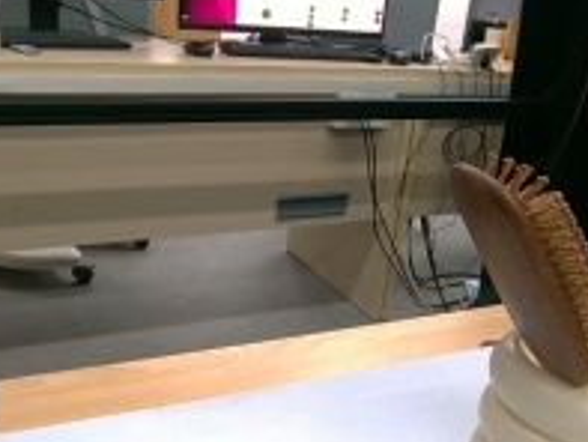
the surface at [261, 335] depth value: 1.77 m
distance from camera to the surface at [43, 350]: 1.56 m
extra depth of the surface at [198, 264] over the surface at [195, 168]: 0.64 m
